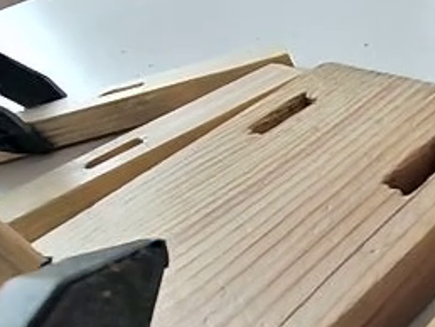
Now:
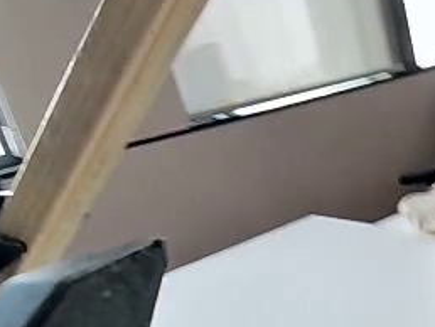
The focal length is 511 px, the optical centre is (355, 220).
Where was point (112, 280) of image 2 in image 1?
on the gripper
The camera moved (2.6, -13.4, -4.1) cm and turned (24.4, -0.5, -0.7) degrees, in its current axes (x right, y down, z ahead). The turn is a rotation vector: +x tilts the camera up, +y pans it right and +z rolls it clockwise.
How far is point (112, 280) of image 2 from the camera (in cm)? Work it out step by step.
Match in image 1: it moves with the camera, so can't triangulate
Depth ≈ 8.2 cm
